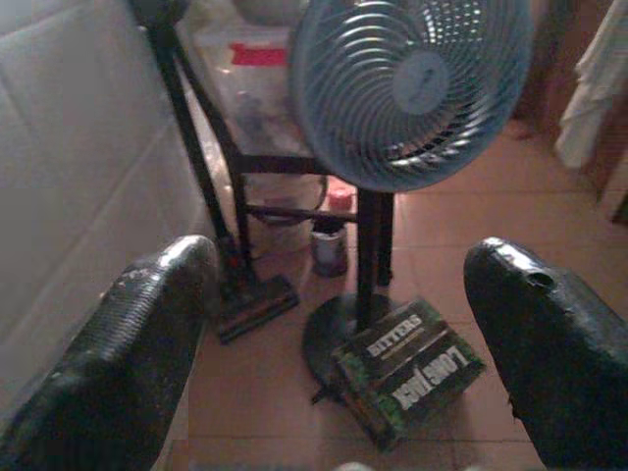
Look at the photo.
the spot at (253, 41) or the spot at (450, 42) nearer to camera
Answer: The spot at (450, 42).
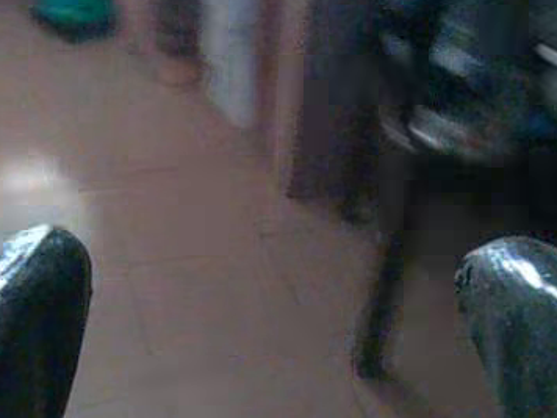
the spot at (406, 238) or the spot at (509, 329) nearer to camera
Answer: The spot at (509, 329).
